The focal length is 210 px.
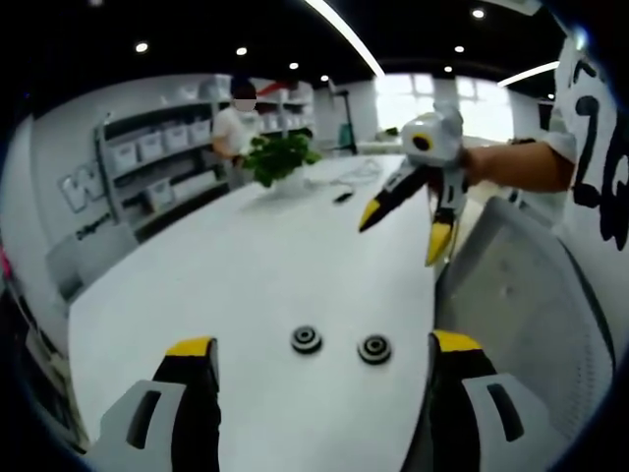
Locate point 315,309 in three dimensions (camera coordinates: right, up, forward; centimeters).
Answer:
(-0.7, -11.3, 34.2)

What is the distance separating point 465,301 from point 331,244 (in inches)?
13.41

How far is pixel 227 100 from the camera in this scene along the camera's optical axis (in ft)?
6.728

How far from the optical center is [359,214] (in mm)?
659

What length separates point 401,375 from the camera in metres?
0.212

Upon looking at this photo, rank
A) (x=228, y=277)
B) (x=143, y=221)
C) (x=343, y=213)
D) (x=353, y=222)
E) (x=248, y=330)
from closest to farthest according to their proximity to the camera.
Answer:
(x=248, y=330) < (x=228, y=277) < (x=353, y=222) < (x=343, y=213) < (x=143, y=221)

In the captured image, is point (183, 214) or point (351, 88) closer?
point (183, 214)

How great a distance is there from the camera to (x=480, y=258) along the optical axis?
25.0cm

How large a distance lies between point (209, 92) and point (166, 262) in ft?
8.424

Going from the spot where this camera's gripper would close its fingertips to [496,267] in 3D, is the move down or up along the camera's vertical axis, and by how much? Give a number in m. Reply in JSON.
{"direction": "up", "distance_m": 0.024}

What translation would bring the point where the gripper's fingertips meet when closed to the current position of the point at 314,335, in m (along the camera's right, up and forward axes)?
(-0.011, -0.073, 0.159)

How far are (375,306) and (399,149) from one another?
3467 millimetres

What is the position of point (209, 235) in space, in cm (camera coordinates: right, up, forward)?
(-41.6, 2.5, 71.3)

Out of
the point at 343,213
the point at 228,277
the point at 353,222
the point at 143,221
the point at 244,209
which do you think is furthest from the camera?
the point at 143,221

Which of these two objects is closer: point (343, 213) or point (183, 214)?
point (343, 213)

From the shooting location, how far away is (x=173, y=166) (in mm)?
2167

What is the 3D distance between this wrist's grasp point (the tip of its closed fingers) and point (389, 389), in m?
0.168

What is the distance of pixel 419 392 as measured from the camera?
18.4 cm

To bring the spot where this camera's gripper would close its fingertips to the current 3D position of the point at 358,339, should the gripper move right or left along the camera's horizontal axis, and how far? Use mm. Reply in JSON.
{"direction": "right", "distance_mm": 51}

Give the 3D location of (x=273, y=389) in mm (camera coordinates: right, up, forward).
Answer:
(-60, -191, 218)

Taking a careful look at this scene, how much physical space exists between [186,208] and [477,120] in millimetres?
5945

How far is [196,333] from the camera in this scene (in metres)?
0.309

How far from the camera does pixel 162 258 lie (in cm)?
61.0

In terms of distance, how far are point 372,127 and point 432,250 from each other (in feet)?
16.655

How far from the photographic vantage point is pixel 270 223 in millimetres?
709

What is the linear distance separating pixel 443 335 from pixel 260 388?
0.789 feet
